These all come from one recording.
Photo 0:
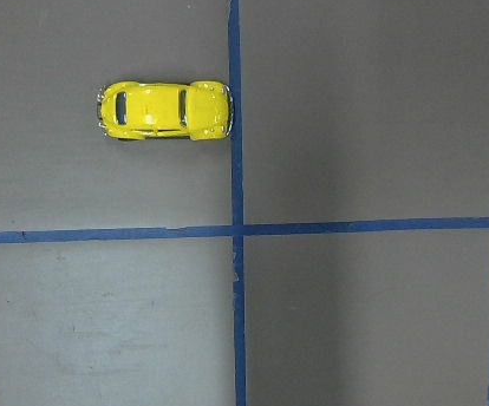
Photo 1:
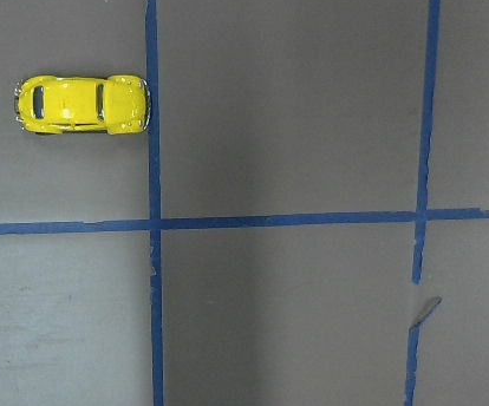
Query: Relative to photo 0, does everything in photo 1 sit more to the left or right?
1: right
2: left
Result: 2
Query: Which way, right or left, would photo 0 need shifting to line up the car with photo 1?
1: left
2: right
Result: 1
